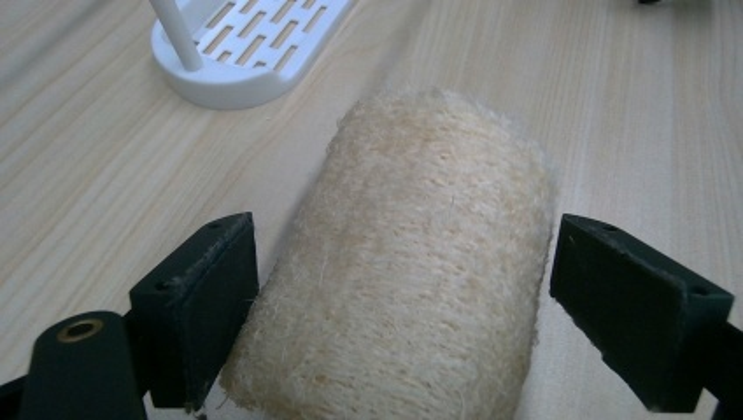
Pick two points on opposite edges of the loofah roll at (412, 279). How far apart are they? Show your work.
Actual size ≈ 5.6 cm
Opposite edges: (295, 226), (533, 334)
Size in the image = √((533 − 295)² + (334 − 226)²) = 261 px
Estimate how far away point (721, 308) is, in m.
0.06
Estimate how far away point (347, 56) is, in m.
0.18
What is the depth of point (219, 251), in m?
0.08
